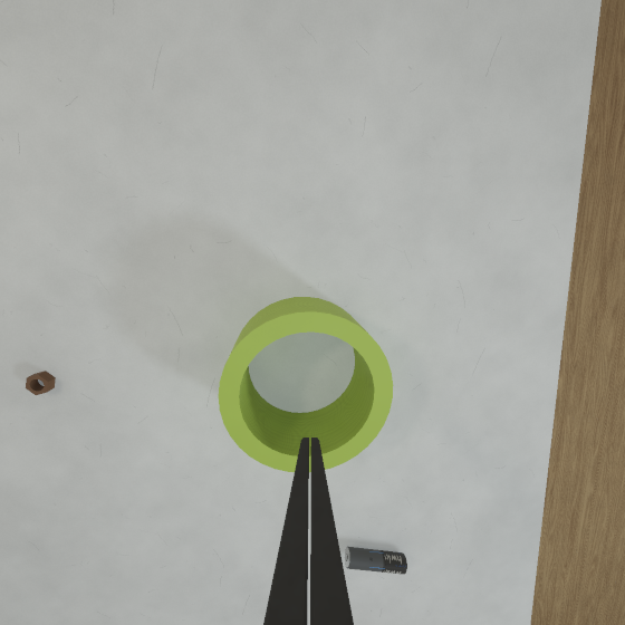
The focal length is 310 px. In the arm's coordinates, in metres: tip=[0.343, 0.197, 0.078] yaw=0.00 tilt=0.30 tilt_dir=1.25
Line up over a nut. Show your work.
Nut: at (35, 384)
Where the gripper would land: (295, 340)
Offset right in the picture ≈ -0.170 m
Offset up in the picture ≈ -0.025 m
Picture right, in the arm's axes = (cos(yaw), sin(yaw)) = (cos(0.00), sin(0.00)) = (1.000, 0.000)
Picture up, in the arm's axes = (-sin(yaw), cos(yaw)) = (0.000, 1.000)
Move = offset right × picture right + offset up × picture up = -0.170 × (1.000, 0.000) + (-0.025) × (0.000, 1.000) = (-0.170, -0.025) m
Goal = tip + move = (0.343, 0.197) + (-0.170, -0.025) = (0.173, 0.172) m
Length of the move = √((-0.170)² + (-0.025)²) = 0.172 m
Lined up before moving (within 0.02 m)? 0.172 ≥ 0.02, so no
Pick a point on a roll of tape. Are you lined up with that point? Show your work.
Roll of tape: at (330, 422)
Where the gripper would land: (295, 340)
Offset right in the picture ≈ 0.023 m
Offset up in the picture ≈ -0.052 m
Picture right, in the arm's axes = (cos(yaw), sin(yaw)) = (cos(0.00), sin(0.00)) = (1.000, 0.000)
Picture up, in the arm's axes = (-sin(yaw), cos(yaw)) = (0.000, 1.000)
Move = offset right × picture right + offset up × picture up = 0.023 × (1.000, 0.000) + (-0.052) × (0.000, 1.000) = (0.023, -0.052) m
Goal = tip + move = (0.343, 0.197) + (0.023, -0.052) = (0.366, 0.145) m
Length of the move = √(0.023² + (-0.052)²) = 0.057 m
Lined up (within 0.02 m)? 0.057 ≥ 0.02, so no
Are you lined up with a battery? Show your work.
Battery: at (375, 560)
Where the gripper would land: (295, 340)
Offset right in the picture ≈ 0.063 m
Offset up in the picture ≈ -0.185 m
Picture right, in the arm's axes = (cos(yaw), sin(yaw)) = (cos(0.00), sin(0.00)) = (1.000, 0.000)
Picture up, in the arm's axes = (-sin(yaw), cos(yaw)) = (0.000, 1.000)
Move = offset right × picture right + offset up × picture up = 0.063 × (1.000, 0.000) + (-0.185) × (0.000, 1.000) = (0.063, -0.185) m
Goal = tip + move = (0.343, 0.197) + (0.063, -0.185) = (0.406, 0.012) m
Length of the move = √(0.063² + (-0.185)²) = 0.195 m
Lined up (within 0.02 m)? 0.195 ≥ 0.02, so no
